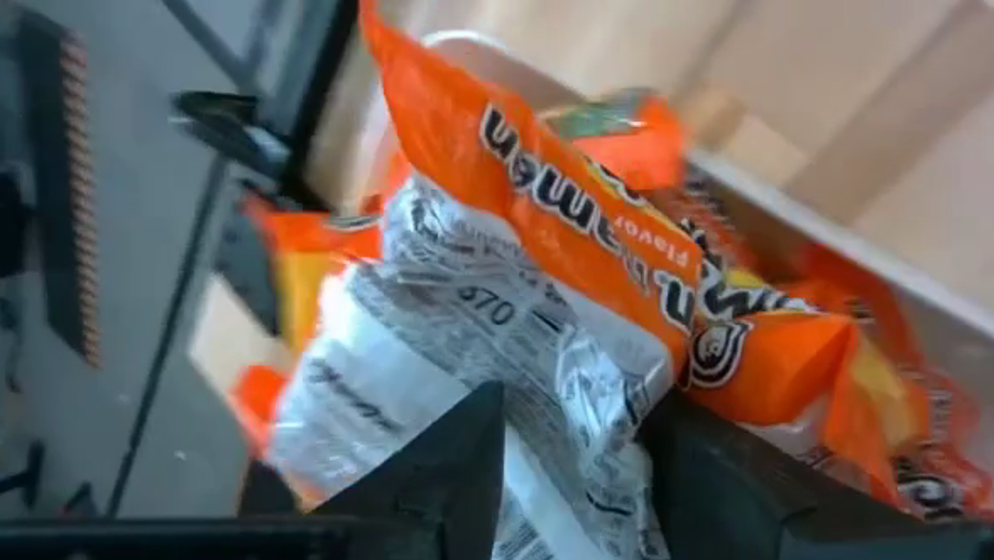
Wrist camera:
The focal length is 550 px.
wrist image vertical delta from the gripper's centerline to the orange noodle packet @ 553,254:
up 0.032 metres
